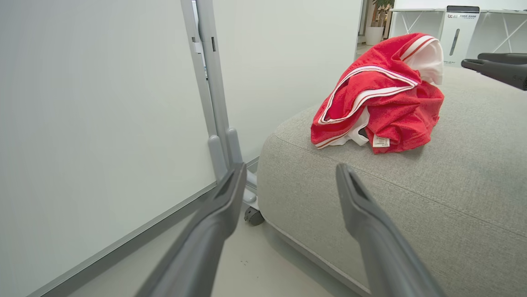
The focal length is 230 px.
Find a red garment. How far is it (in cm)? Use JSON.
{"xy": [385, 100], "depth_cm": 33.9}
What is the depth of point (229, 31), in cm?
61.6
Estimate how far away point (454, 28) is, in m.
2.61
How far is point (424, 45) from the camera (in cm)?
34.6
